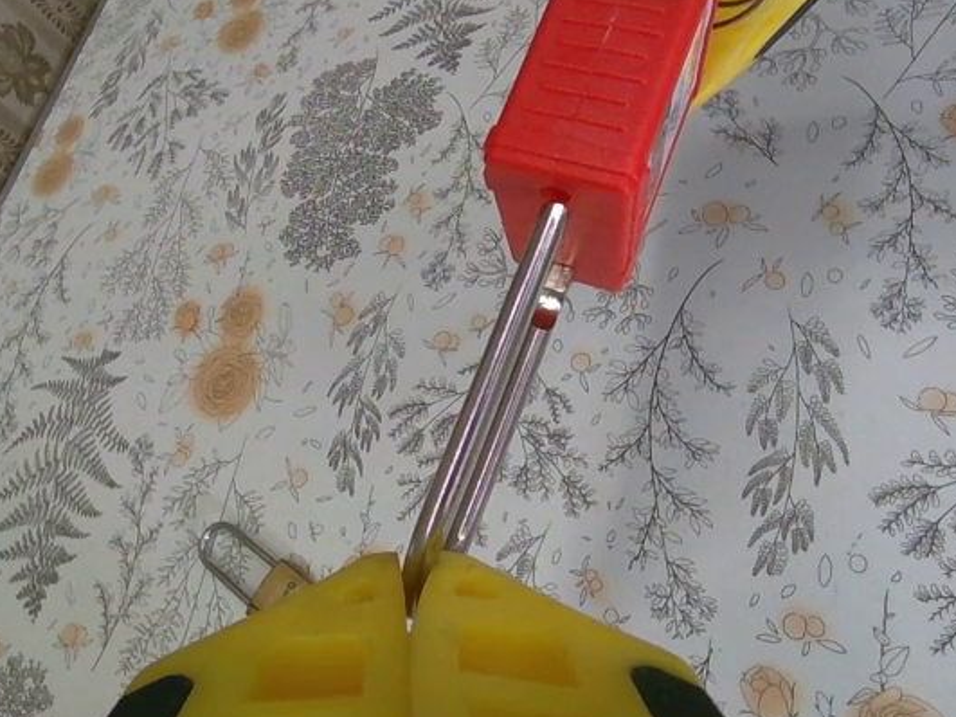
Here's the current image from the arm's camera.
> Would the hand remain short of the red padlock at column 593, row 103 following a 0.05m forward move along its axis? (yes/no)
no
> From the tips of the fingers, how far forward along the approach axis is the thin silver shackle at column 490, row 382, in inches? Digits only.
0.3
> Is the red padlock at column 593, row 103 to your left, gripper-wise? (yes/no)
no
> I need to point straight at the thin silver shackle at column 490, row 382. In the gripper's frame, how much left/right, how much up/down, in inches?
right by 0.4 and up by 1.1
